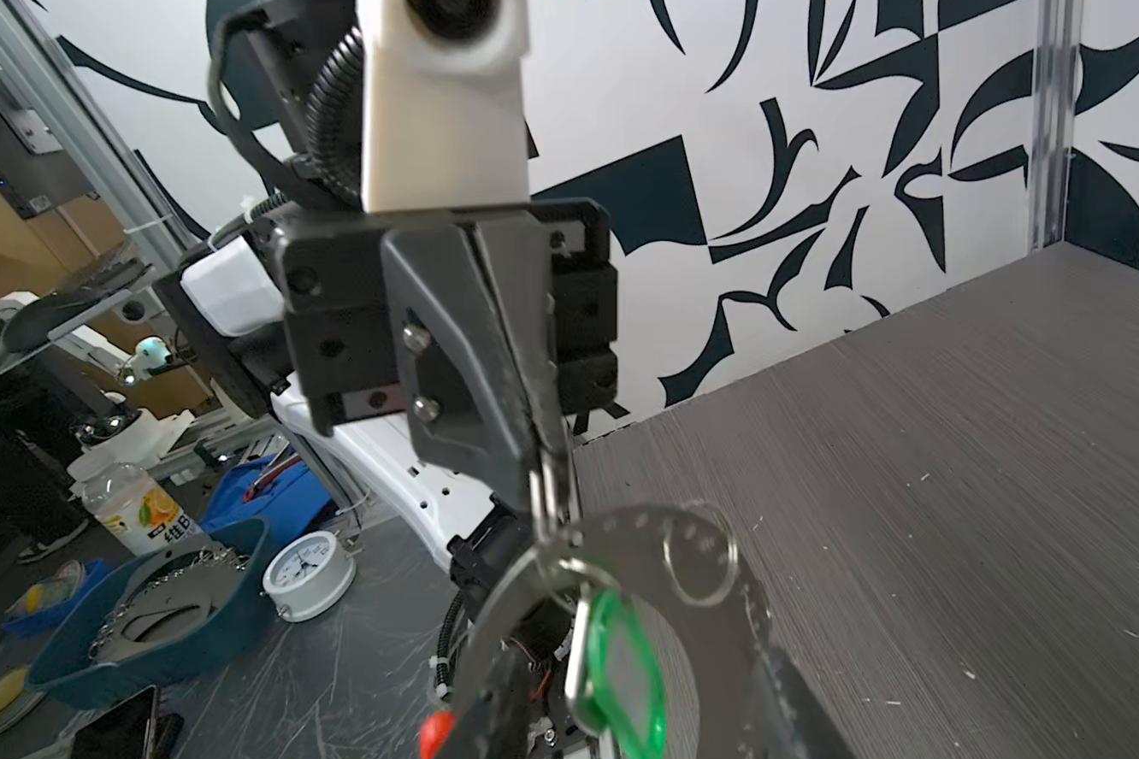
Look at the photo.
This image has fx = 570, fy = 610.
Which is the narrower of the two in the real world, the blue tub @ [126, 680] or the white round clock? -> white round clock
With respect to the blue tub @ [126, 680], does the bottle appear down or up in the frame? -> up
Which way, left or right, should the blue tub @ [126, 680] be dragged across the image to reach the white round clock? -> right
Where the bottle is the reference, is the white round clock right or left of it in the photo? -> right
